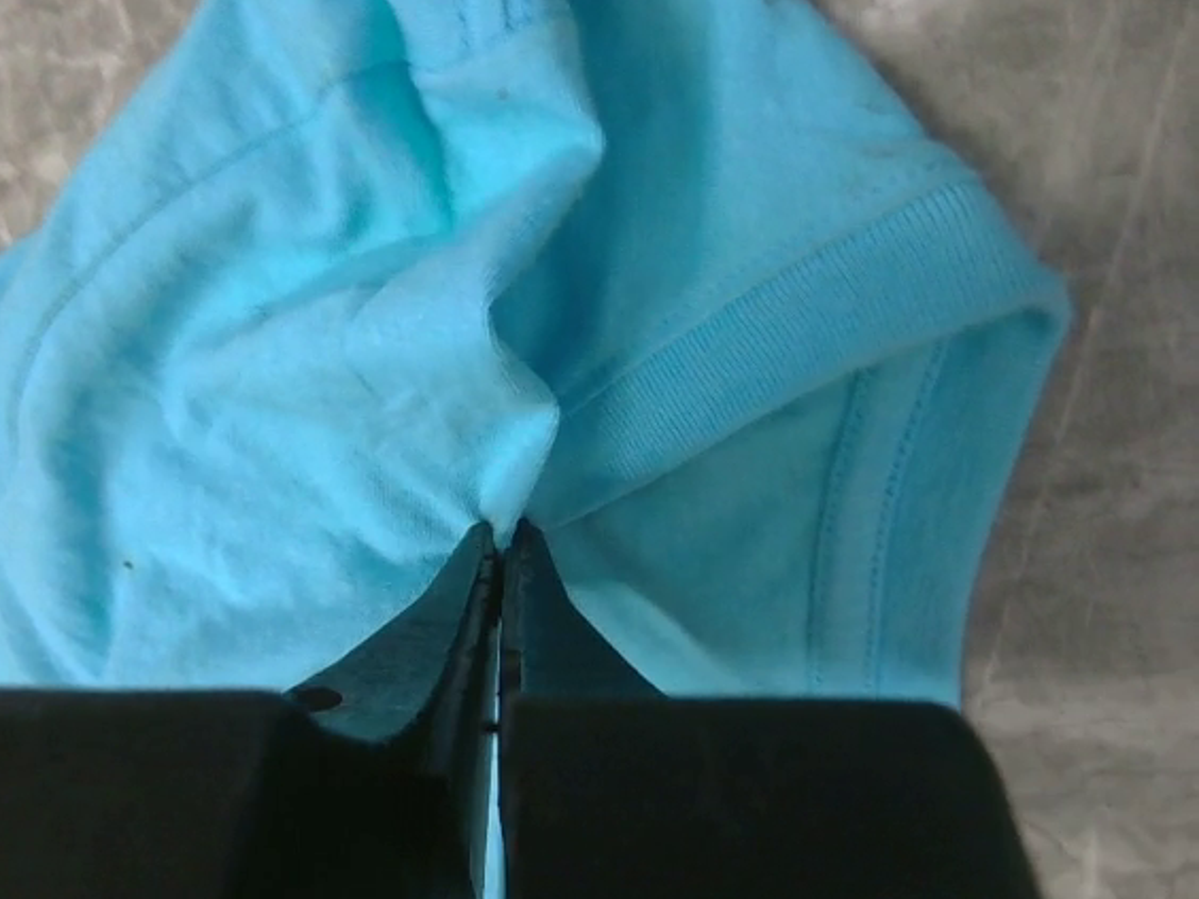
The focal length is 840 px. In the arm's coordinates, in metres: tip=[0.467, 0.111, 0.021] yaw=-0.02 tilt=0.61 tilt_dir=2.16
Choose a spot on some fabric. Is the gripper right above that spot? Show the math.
Fabric: at (468, 228)
Going straight down, the gripper lands at: (511, 539)
Error right in the picture ≈ -0.005 m
Error up in the picture ≈ 0.055 m
Picture right, in the arm's axes = (cos(yaw), sin(yaw)) = (cos(-0.02), sin(-0.02)) = (1.000, -0.020)
Picture up, in the arm's axes = (-sin(yaw), cos(yaw)) = (0.020, 1.000)
Move = error right × picture right + error up × picture up = -0.005 × (1.000, -0.020) + 0.055 × (0.020, 1.000) = (-0.004, 0.055) m
New position = tip + move = (0.467, 0.111) + (-0.004, 0.055) = (0.463, 0.166) m
Length of the move = √((-0.004)² + 0.055²) = 0.055 m
Lined up (within 0.02 m)? 0.055 ≥ 0.02, so no
